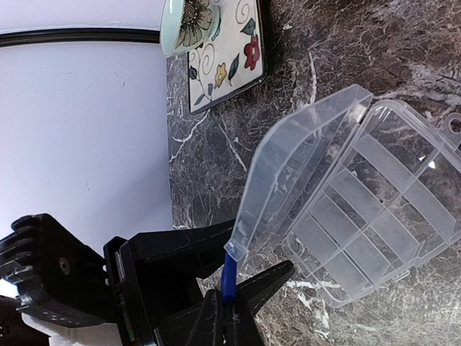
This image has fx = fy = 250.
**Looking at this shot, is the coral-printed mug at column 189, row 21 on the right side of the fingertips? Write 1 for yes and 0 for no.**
0

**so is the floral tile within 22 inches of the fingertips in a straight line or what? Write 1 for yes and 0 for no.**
1

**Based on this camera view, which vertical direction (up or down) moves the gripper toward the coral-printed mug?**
up

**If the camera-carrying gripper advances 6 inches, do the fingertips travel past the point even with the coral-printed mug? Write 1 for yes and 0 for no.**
0

